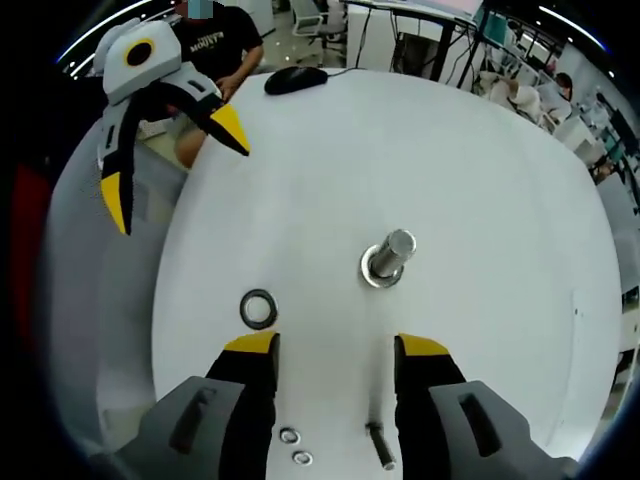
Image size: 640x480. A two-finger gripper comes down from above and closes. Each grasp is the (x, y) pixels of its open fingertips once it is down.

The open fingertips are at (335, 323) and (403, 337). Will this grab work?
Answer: No

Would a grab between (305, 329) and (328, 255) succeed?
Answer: No

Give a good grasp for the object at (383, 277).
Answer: [[365, 241], [410, 278]]

